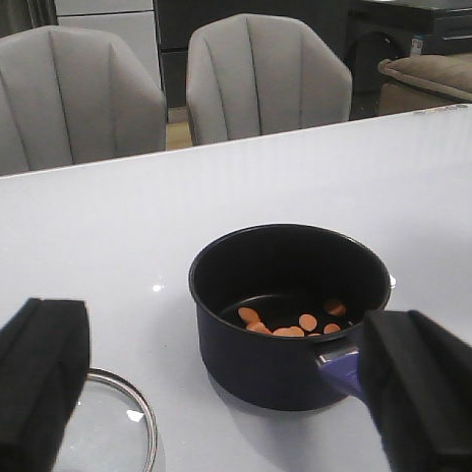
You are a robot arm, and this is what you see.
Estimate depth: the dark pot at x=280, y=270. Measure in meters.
Its depth is about 0.517 m.
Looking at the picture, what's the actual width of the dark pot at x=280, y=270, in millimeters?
145 mm, roughly.
